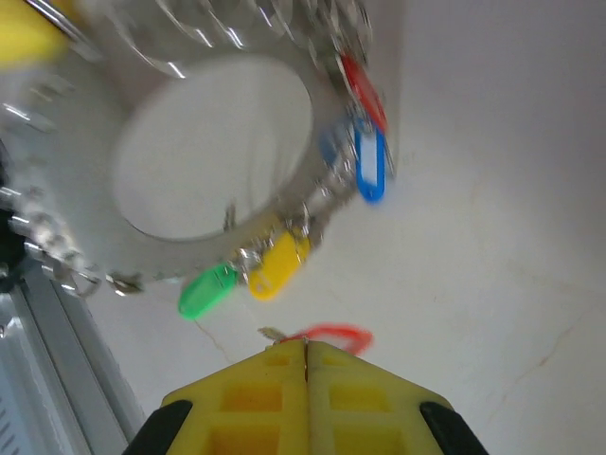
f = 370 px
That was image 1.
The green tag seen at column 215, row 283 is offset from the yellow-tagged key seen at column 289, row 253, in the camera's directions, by 46 millimeters left, 20 millimeters down and 14 millimeters forward.
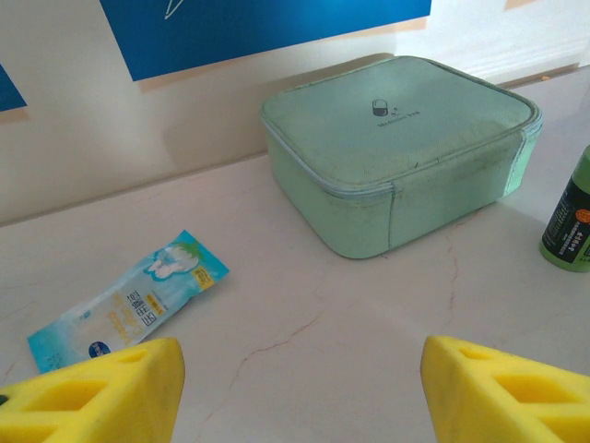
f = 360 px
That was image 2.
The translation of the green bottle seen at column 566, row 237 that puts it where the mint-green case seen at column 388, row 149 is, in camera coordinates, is 146 millimeters left, 82 millimeters up and 33 millimeters forward.
